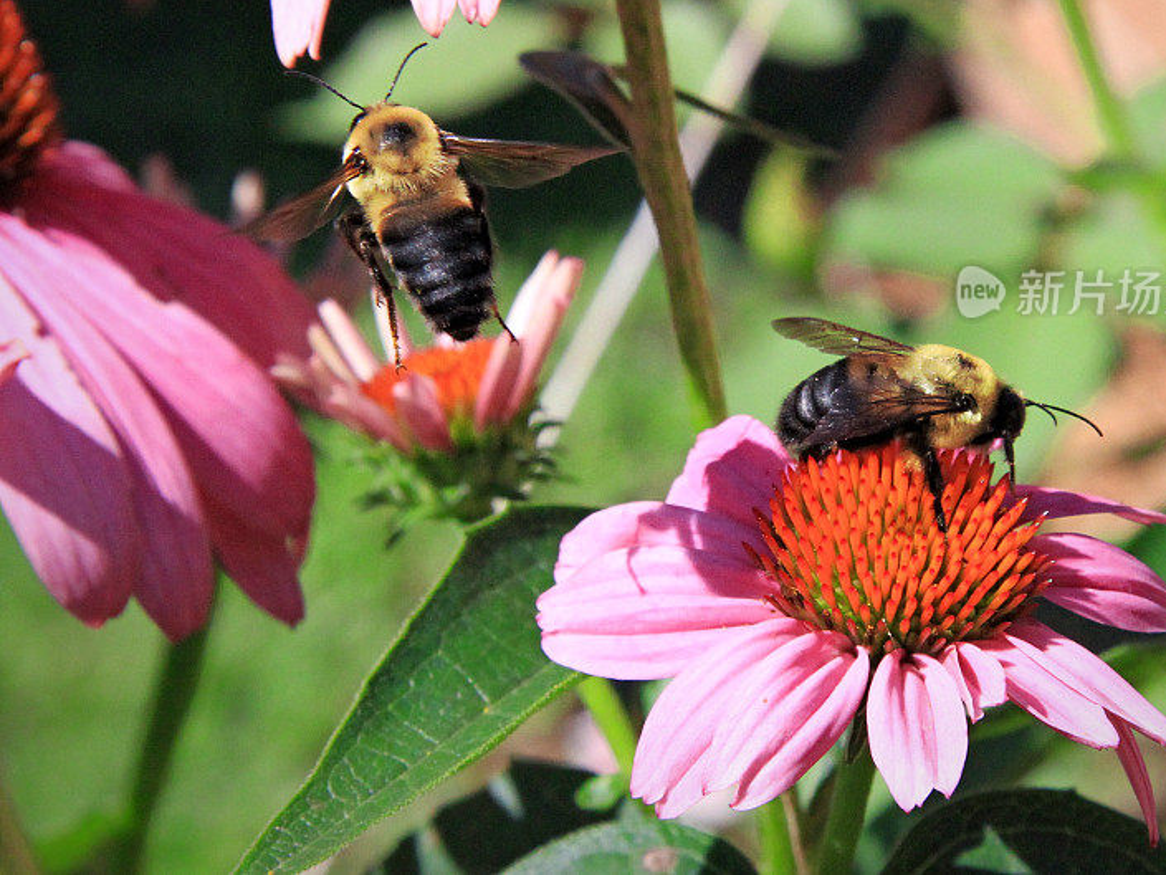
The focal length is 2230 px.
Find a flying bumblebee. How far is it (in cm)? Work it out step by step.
Position in the image: (420, 207)
Endpoints: (258, 220), (616, 151)
Span in the image = √((616 - 258)² + (220 - 151)²) = 365 px
Real span ≈ 4.0 cm
Depth = focal length · real span / span in the image = 2230 · 4.0 / 365 = 24.4 cm
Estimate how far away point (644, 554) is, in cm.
20.1
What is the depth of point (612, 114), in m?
0.21
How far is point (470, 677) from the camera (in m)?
0.21
